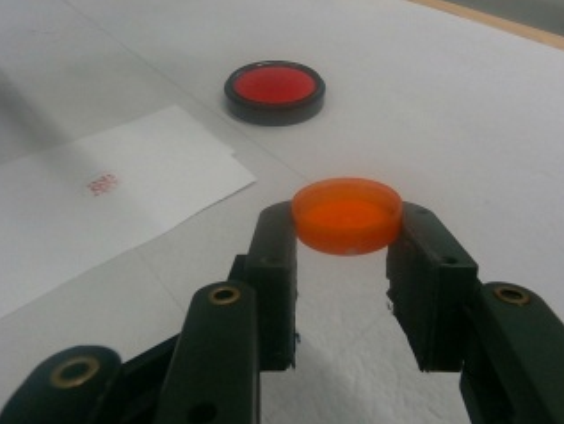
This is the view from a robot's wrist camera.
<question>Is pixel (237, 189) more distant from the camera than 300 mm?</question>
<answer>No</answer>
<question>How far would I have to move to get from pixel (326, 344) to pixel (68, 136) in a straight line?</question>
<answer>~203 mm</answer>
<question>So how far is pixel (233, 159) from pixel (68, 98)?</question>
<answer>About 139 mm apart.</answer>
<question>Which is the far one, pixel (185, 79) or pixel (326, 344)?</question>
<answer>The more distant is pixel (185, 79).</answer>
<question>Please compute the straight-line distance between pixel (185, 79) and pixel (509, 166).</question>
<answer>Best guess: 232 mm.</answer>
